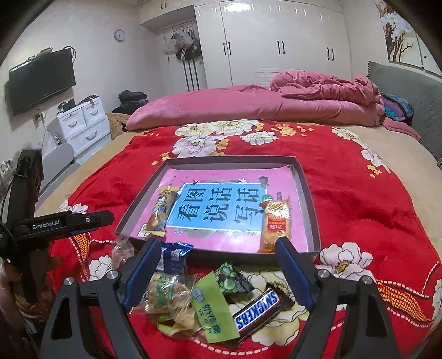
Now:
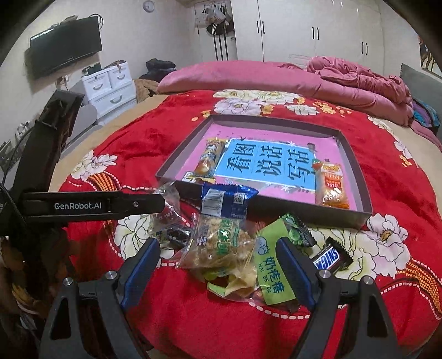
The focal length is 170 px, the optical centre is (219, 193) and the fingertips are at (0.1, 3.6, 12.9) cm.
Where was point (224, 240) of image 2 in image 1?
[161, 294]
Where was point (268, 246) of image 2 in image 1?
[204, 295]
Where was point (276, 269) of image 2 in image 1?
[212, 315]
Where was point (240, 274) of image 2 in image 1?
[179, 319]
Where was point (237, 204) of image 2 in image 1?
[175, 260]
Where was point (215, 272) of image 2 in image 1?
[162, 316]
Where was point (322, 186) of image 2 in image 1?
[265, 229]
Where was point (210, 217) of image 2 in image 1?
[153, 273]
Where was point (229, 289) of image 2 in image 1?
[173, 330]
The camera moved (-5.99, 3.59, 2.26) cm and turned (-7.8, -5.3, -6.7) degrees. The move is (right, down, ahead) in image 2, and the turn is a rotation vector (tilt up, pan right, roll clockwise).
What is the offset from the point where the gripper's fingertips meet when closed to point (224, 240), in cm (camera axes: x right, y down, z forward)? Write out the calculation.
In image 1: (161, 294)
Lens distortion: too large to triangulate
Depth by eye: about 14.0 cm
Right of the camera: about 0.5 cm
Down from the camera: about 4.0 cm
From the fingertips = (right, down, depth) - fingertips = (0.5, 4.0, 14.0) - (0.1, 3.6, 12.9) = (0.4, 0.4, 1.1) cm
Between the fingers? maybe
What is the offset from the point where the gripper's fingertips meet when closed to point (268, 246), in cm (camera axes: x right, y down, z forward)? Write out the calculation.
In image 1: (204, 295)
Lens distortion: too large to triangulate
Depth by eye: about 15.5 cm
Right of the camera: about 4.8 cm
Down from the camera: about 5.2 cm
From the fingertips = (right, down, depth) - fingertips = (4.8, 5.2, 15.5) - (0.1, 3.6, 12.9) = (4.7, 1.6, 2.6) cm
Between the fingers? no
